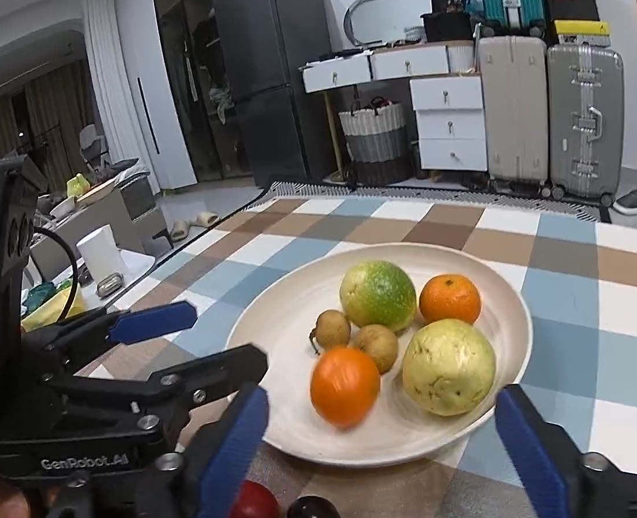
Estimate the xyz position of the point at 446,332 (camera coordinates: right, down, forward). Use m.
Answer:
(0.060, 0.034, 0.155)

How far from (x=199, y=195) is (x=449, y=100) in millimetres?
2275

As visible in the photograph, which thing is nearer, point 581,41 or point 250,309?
point 250,309

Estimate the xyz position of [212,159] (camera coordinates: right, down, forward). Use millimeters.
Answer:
(-917, -852, 2851)

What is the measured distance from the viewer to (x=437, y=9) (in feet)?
4.314

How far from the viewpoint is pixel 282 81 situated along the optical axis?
6.345 feet

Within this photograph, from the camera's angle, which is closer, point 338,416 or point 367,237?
point 338,416

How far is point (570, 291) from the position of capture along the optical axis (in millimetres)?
225

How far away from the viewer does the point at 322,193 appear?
2.000m

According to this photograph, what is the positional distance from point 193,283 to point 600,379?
15.63 inches

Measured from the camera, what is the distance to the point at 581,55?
3.174ft

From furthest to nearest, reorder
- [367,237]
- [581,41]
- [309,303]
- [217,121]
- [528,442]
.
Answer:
1. [217,121]
2. [581,41]
3. [367,237]
4. [309,303]
5. [528,442]

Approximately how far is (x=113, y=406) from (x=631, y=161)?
2.273 metres

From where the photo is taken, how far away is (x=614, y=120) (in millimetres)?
1006

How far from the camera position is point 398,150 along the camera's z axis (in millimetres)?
1813

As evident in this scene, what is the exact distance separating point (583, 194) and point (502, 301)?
59.48 inches

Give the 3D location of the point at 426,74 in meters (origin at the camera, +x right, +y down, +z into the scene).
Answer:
(0.473, -0.898, 1.481)

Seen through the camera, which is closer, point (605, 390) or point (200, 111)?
point (605, 390)

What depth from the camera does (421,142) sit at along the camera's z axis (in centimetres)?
167.6

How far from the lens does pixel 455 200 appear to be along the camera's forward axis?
1.529m

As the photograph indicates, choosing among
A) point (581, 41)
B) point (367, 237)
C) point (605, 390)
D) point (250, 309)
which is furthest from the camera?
point (581, 41)

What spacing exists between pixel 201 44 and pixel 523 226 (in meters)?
2.728

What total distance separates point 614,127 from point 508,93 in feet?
1.625
